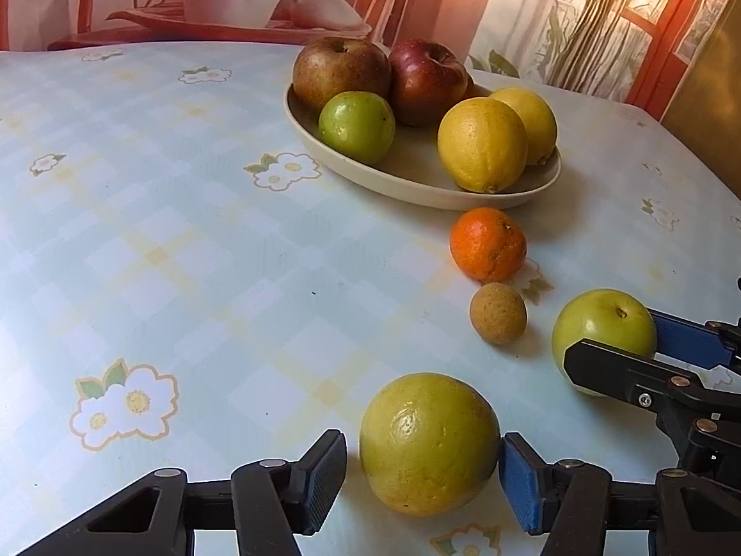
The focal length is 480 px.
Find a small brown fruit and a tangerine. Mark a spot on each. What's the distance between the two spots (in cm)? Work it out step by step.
Small brown fruit: at (498, 313), depth ~ 21.1 cm
Tangerine: at (489, 245), depth ~ 22.9 cm
Offset across the image ~ 3.4 cm
Depth offset = 22.9 - 21.1 = 1.8 cm
Straight-line distance = sqrt(offset across the image**2 + depth offset**2) = sqrt(3.4**2 + 1.8**2) = 3.8 cm
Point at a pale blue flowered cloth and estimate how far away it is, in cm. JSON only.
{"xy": [129, 254], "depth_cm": 19.9}
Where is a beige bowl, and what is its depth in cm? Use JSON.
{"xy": [404, 185], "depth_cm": 24.4}
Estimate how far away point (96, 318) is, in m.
0.17
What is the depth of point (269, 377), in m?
0.18
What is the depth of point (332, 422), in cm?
17.7
